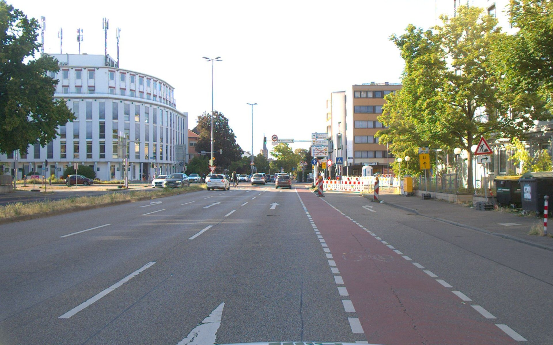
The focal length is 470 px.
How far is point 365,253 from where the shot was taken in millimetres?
9219

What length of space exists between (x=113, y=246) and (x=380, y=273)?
5581 mm

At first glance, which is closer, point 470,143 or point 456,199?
point 456,199

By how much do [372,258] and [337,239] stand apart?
240 cm

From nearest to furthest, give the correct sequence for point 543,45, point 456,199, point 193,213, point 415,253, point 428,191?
point 415,253 → point 543,45 → point 193,213 → point 456,199 → point 428,191

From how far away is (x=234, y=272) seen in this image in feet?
24.1

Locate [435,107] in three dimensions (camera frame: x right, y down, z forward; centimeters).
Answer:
(804, -309, 2429)

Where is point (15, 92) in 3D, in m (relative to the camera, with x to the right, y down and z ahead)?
(-20.35, -5.68, 35.69)

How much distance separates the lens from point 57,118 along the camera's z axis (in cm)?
3988

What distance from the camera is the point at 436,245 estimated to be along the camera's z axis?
10381mm

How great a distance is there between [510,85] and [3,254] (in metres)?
12.5

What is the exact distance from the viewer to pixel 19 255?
341 inches

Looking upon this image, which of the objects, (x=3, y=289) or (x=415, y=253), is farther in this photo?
(x=415, y=253)

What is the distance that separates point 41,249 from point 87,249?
3.08 ft

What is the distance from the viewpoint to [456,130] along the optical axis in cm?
2565

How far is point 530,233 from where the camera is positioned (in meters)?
12.2

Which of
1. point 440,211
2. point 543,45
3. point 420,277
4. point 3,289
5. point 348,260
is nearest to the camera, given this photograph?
point 3,289

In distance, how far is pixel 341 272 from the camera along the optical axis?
733 centimetres

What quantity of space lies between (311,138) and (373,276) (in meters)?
47.7

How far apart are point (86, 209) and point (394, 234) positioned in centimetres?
1297

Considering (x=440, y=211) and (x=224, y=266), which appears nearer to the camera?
(x=224, y=266)

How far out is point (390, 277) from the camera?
7042 mm

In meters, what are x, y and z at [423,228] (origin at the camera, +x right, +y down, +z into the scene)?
(4.28, 1.68, 13.97)
